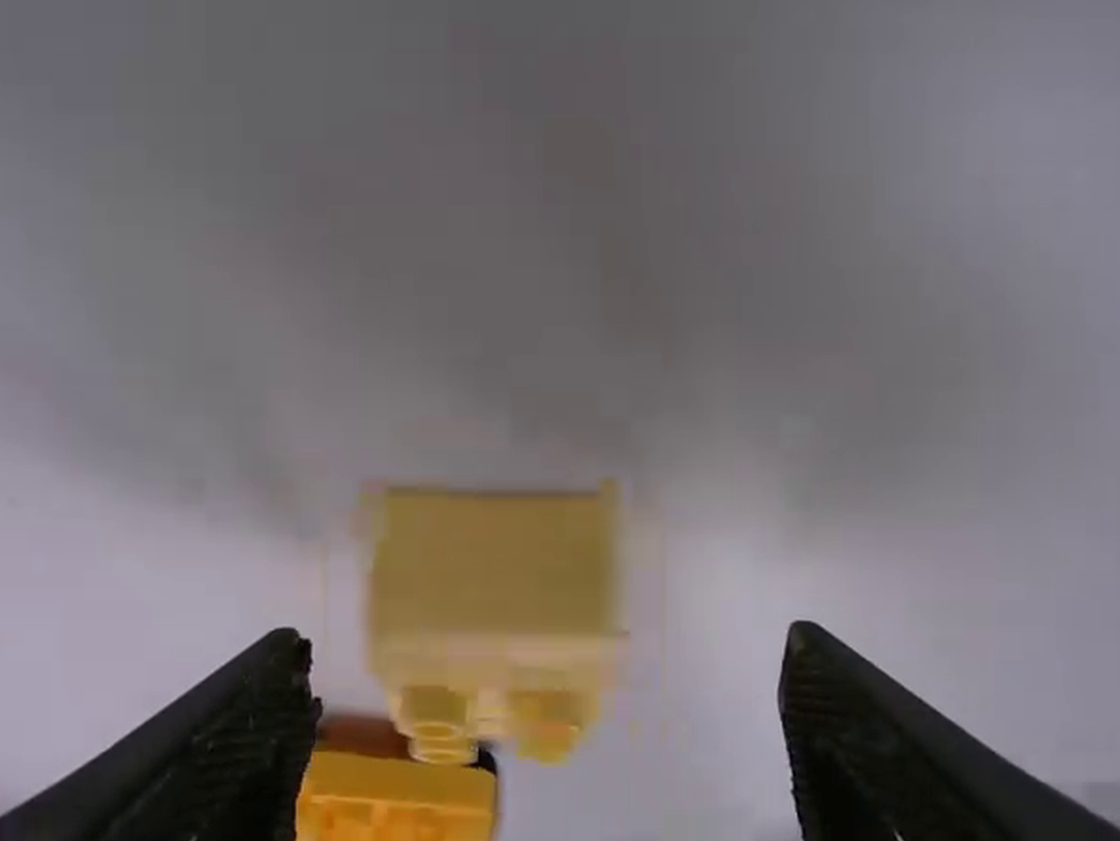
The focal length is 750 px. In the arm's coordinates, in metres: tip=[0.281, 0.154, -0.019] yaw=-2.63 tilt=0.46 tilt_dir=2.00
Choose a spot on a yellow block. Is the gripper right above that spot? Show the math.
Yellow block: at (490, 570)
Going straight down, the gripper lands at: (547, 665)
Error right in the image: about -0.008 m
Error up in the image: about 0.008 m
Image right, in the arm's axes = (cos(yaw), sin(yaw)) = (cos(-2.63), sin(-2.63)) = (-0.872, -0.490)
Image up, in the arm's axes = (-sin(yaw), cos(yaw)) = (0.490, -0.872)
Move = error right * image right + error up * image up = -0.008 * (-0.872, -0.490) + 0.008 * (0.490, -0.872) = (0.011, -0.003) m
Target = tip + move = (0.281, 0.154) + (0.011, -0.003) = (0.292, 0.151) m
Distance to move = sqrt(0.011^2 + (-0.003)^2) = 0.011 m
Lined up (within 0.02 m)? 0.011 < 0.02, so yes
